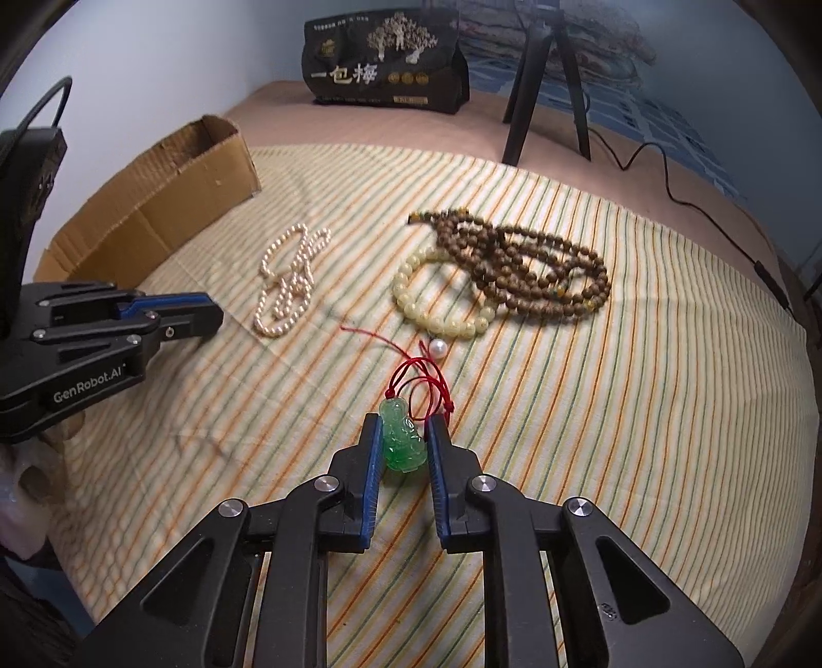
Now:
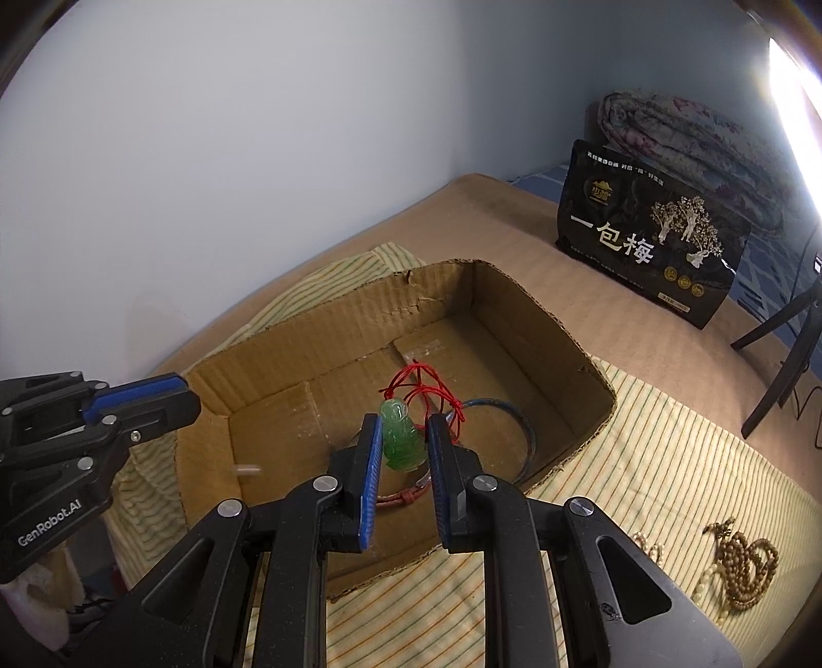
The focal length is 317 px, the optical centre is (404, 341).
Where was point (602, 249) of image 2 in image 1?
[340, 87]
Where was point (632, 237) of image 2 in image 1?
[358, 67]
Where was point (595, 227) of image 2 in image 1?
[328, 74]
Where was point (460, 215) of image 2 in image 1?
[247, 112]
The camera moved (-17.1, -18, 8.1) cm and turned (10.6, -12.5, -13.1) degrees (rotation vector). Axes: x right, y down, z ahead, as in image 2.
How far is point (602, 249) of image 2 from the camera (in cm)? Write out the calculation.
Match in image 1: (340, 87)
Lens distortion: too large to triangulate
Depth by eye ≈ 30.9 cm
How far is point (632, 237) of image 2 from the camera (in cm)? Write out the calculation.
Match in image 1: (358, 67)
Lens distortion: too large to triangulate
Depth by eye ≈ 27.5 cm
